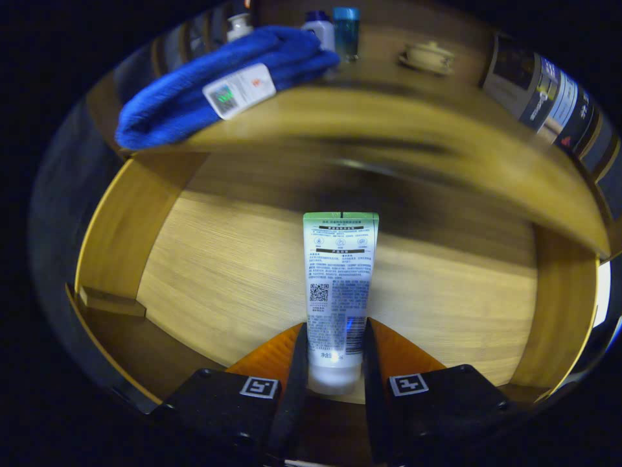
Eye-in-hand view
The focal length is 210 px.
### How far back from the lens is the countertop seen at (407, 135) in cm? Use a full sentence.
The camera sees the countertop seen at (407, 135) at a depth of 11.4 cm.

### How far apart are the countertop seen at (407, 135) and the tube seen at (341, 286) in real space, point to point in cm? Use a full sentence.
The direct distance between the countertop seen at (407, 135) and the tube seen at (341, 286) works out to 11.5 cm.

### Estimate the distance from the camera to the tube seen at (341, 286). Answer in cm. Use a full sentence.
In camera coordinates, the tube seen at (341, 286) has a depth of 10.7 cm.

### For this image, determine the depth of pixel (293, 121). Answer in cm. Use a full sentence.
From the viewpoint of this photo, pixel (293, 121) is 12.8 cm away.

